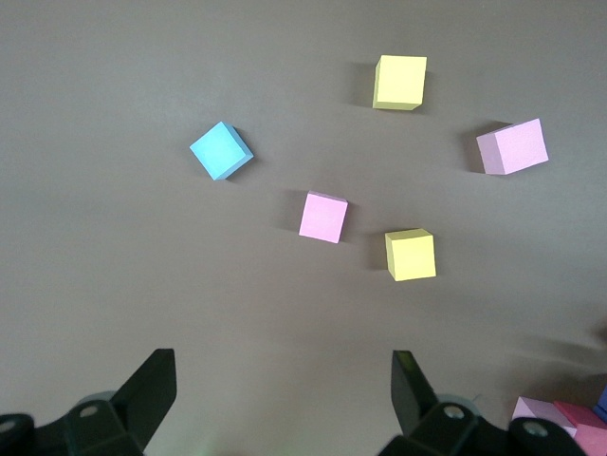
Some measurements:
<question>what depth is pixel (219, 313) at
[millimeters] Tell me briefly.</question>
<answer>Looking through the camera, pixel (219, 313) is about 638 millimeters away.</answer>
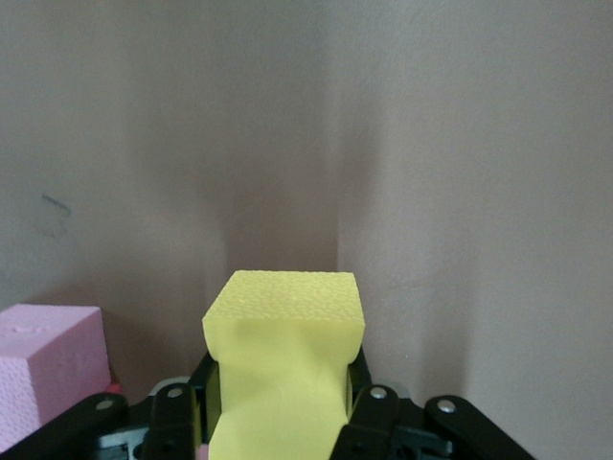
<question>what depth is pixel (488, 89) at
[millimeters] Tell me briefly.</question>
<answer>Looking through the camera, pixel (488, 89) is about 203 millimeters away.</answer>
